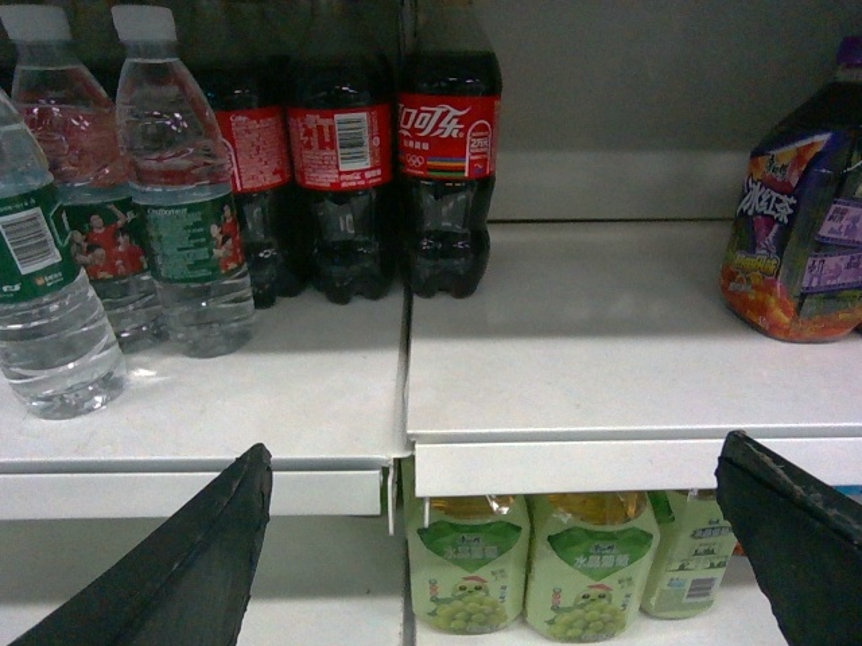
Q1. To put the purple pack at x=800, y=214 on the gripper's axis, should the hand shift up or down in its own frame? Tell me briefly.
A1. Move down.

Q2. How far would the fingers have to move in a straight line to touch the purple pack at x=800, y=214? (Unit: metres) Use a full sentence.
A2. From the end effector fingertips to the purple pack at x=800, y=214 it is 0.354 metres.

